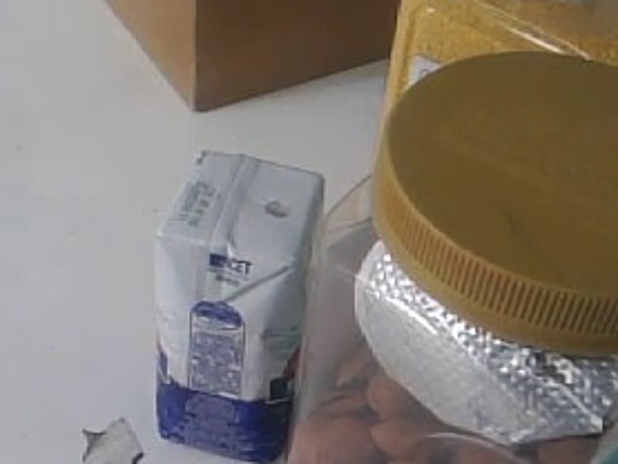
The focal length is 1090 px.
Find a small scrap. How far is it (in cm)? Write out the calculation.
Location: (110, 449)
Endpoints: (83, 456), (136, 439)
Apparent span = sqrt((136 - 83)^2 + (456 - 439)^2) = 56 px
Actual span ≈ 1.9 cm
Distance = focal length * actual span / apparent span = 1090 * 1.9 / 56 = 37.0 cm
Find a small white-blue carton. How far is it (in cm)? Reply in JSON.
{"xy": [235, 300], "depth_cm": 32.7}
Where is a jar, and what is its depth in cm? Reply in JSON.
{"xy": [545, 335], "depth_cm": 24.4}
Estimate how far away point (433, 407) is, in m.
0.278
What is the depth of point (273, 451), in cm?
38.1
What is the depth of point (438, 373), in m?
0.270
